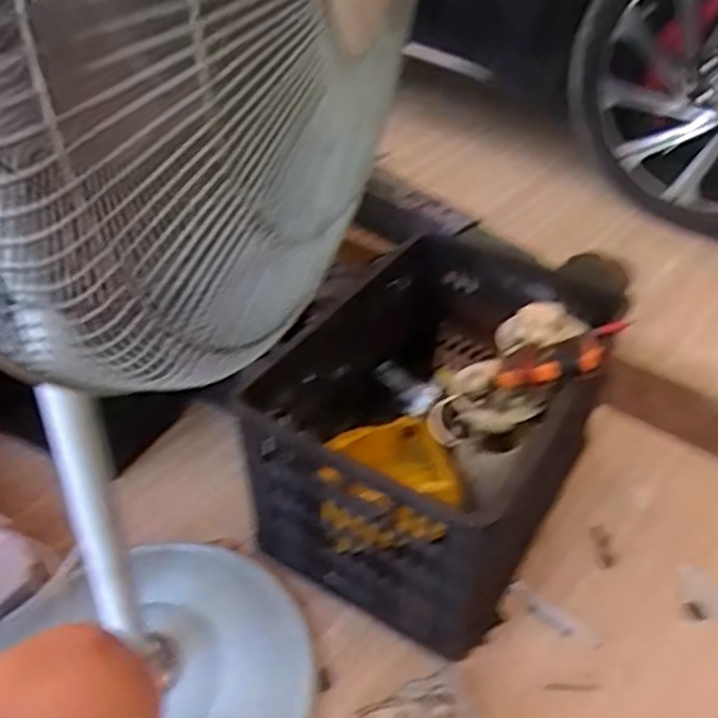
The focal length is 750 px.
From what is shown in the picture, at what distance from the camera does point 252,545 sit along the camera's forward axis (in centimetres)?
99.6

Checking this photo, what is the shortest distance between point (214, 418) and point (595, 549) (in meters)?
0.59

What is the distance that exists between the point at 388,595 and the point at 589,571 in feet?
0.99

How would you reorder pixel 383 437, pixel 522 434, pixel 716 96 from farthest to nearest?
pixel 716 96
pixel 383 437
pixel 522 434

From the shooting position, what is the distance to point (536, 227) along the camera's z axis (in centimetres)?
167.0

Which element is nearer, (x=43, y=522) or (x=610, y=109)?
(x=43, y=522)

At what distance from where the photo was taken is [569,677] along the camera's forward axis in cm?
86.5

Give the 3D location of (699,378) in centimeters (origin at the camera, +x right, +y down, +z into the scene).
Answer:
(60.2, 3.4, 131.5)

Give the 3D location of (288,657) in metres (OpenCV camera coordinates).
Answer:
(-0.077, 0.325, 0.813)

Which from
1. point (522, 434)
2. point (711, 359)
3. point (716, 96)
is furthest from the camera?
point (716, 96)

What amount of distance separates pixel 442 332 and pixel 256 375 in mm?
424

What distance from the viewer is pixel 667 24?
147.8 cm

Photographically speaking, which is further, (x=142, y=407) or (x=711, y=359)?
(x=711, y=359)

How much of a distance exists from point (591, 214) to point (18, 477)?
4.266 ft

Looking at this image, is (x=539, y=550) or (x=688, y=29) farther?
(x=688, y=29)

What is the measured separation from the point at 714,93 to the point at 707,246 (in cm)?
31.2

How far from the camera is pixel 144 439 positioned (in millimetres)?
1158

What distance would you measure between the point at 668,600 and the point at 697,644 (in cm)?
6.1

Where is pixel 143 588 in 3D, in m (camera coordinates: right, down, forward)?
(-0.264, 0.281, 0.913)

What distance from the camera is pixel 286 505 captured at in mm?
904

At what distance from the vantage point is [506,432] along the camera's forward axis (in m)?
0.93

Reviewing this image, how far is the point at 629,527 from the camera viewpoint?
103.2 centimetres

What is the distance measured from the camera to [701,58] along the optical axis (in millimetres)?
1482
